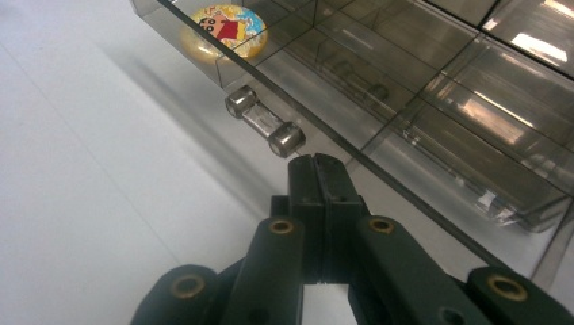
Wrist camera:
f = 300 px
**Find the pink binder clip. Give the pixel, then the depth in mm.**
There isn't a pink binder clip in this view.

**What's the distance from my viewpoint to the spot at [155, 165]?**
152 millimetres

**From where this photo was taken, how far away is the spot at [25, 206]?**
135 millimetres

